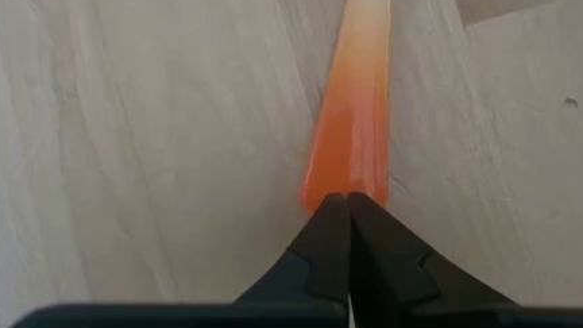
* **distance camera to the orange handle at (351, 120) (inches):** 4
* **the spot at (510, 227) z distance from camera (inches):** 4
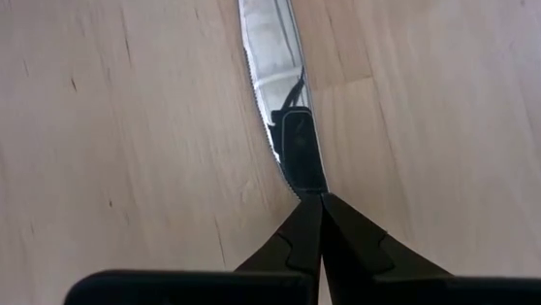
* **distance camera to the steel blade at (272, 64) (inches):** 4
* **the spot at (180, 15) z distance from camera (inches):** 4
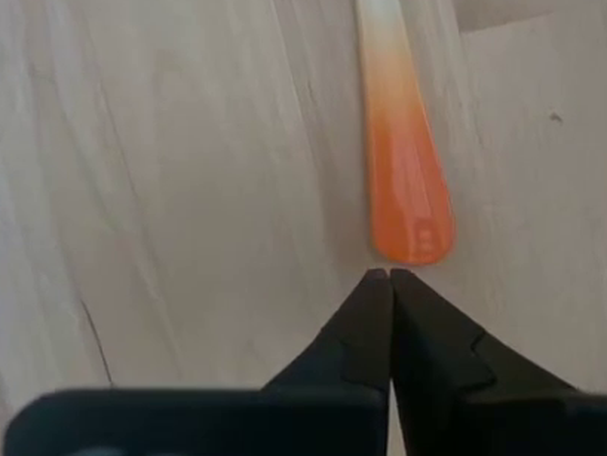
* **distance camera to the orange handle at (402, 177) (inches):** 5
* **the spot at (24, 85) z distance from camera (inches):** 4
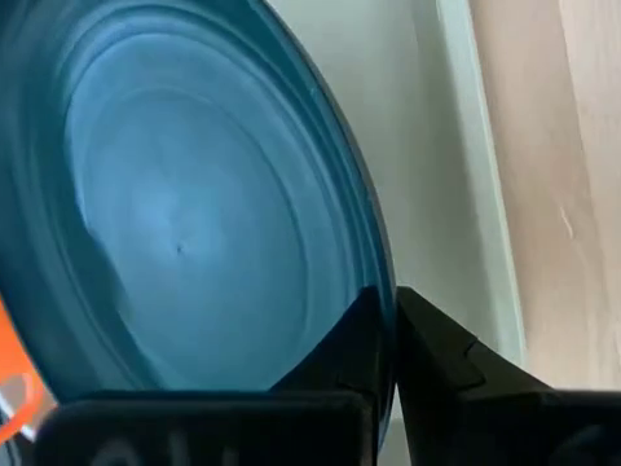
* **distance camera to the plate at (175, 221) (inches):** 6
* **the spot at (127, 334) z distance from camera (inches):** 7
